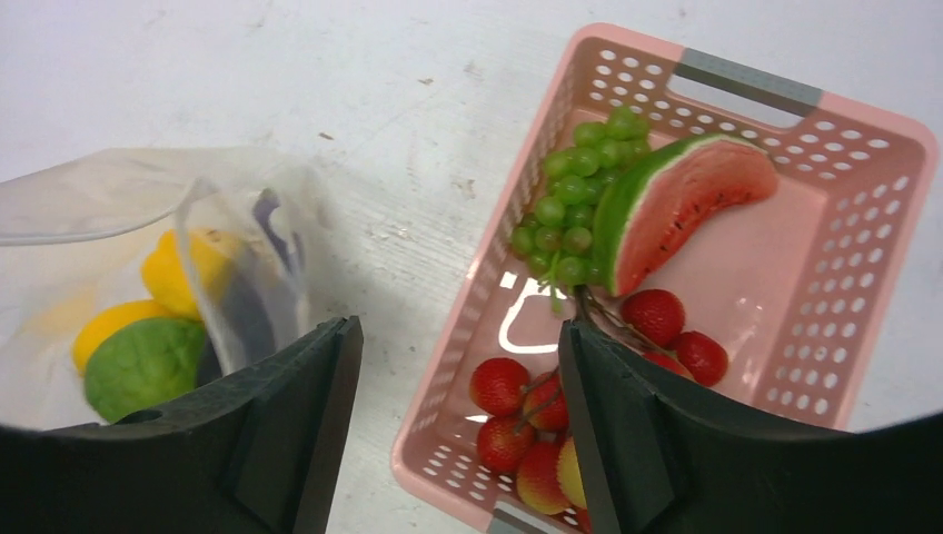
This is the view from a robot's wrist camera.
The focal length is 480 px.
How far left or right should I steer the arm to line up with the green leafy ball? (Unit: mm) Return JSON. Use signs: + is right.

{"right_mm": -168}

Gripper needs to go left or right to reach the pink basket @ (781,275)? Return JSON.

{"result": "right"}

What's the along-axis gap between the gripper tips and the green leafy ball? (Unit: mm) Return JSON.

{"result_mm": 41}

